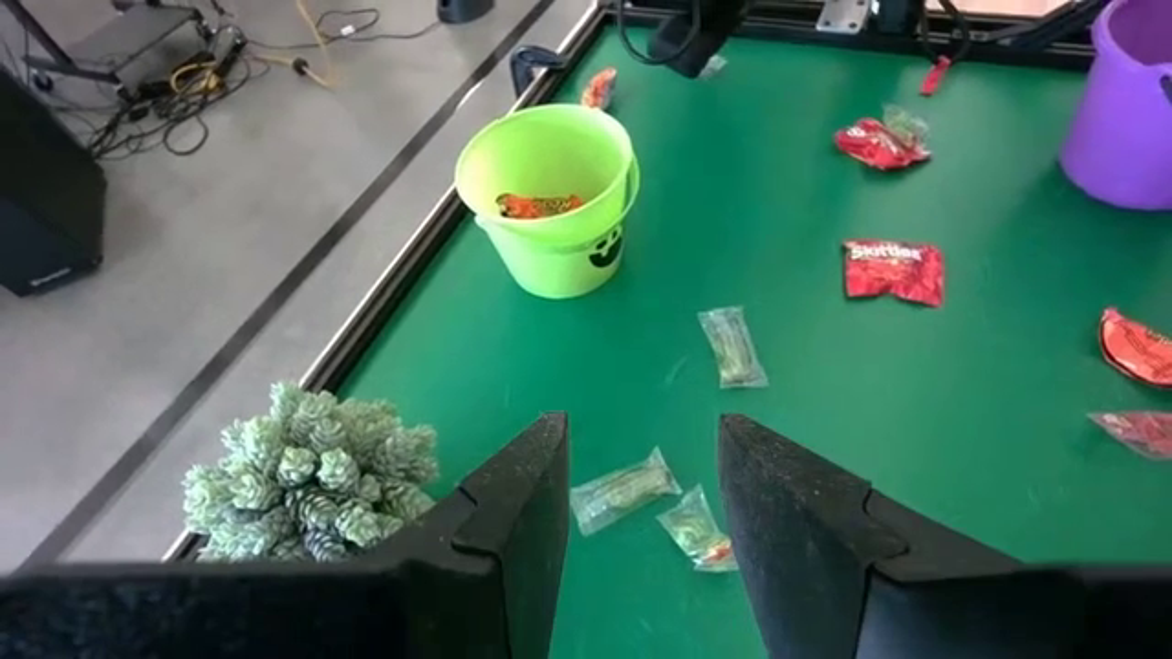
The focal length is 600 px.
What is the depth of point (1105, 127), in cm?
47.9
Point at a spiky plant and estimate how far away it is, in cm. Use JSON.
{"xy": [312, 493], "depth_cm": 32.7}
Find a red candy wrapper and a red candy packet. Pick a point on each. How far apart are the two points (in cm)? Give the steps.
Red candy wrapper: pixel (898, 268), depth ~ 50.7 cm
Red candy packet: pixel (1138, 350), depth ~ 43.1 cm
Offset across the image ~ 15.4 cm
Depth offset = 50.7 - 43.1 = 7.6 cm
Straight-line distance = sqrt(offset across the image**2 + depth offset**2) = sqrt(15.4**2 + 7.6**2) = 17.2 cm
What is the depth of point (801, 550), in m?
0.074
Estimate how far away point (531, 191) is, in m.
0.563
